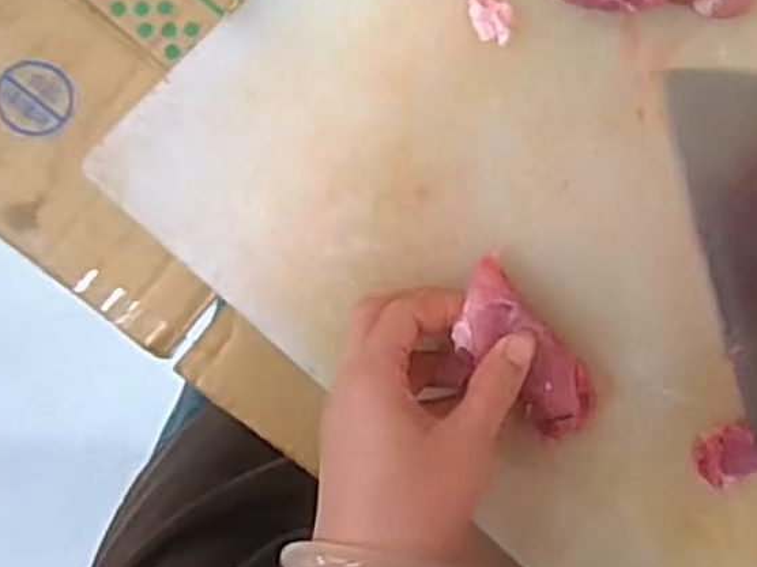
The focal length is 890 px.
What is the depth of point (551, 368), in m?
0.39
